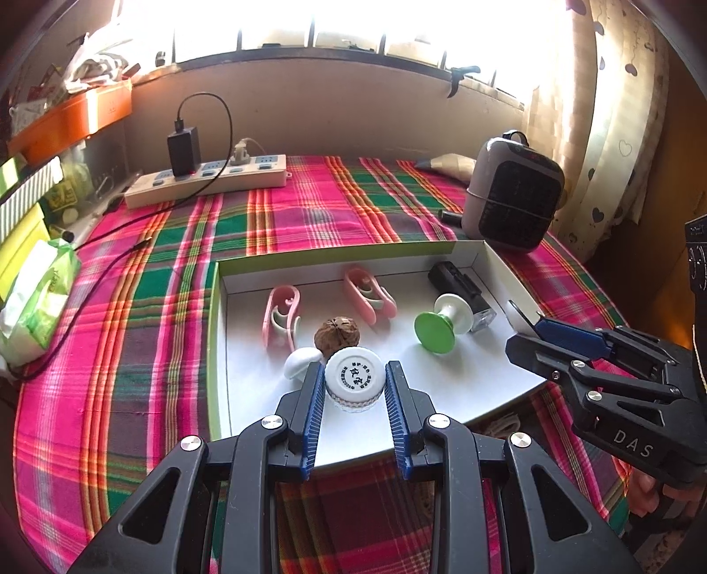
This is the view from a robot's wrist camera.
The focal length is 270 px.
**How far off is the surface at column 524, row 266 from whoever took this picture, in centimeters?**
29

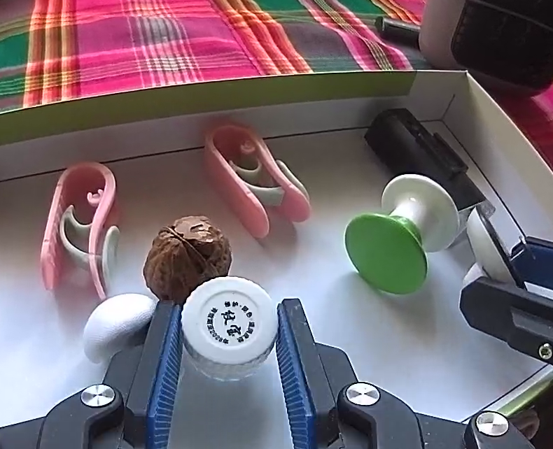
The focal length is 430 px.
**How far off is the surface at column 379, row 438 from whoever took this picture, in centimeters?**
7

